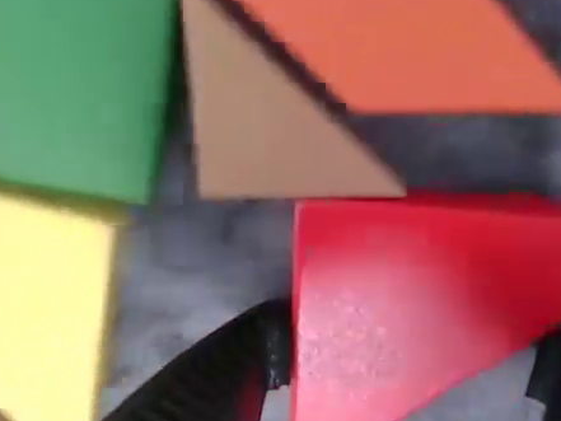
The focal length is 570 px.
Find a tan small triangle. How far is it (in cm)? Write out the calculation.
Pixel: (256, 131)
Endpoints: (196, 181), (295, 79)
Span in pixels = sqrt((295 - 196)^2 + (181 - 79)^2) = 142 px
Actual span: about 2.5 cm
Depth = focal length * actual span / span in pixels = 570 * 2.5 / 142 = 10.0 cm
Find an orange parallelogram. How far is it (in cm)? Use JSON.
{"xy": [365, 10], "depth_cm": 8.7}
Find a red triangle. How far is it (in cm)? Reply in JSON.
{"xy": [428, 289], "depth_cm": 11.1}
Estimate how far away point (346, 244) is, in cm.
10.7
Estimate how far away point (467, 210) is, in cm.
10.4
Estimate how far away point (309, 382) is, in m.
0.119
